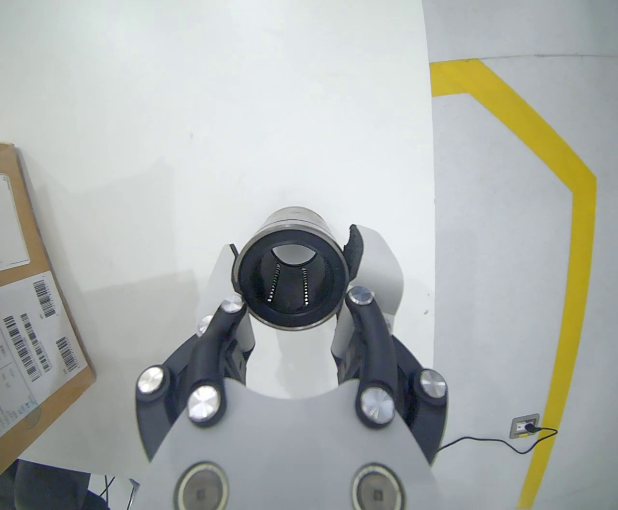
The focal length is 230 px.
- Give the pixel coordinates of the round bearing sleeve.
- 291,225
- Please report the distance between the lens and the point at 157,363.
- Around 8.5 inches.
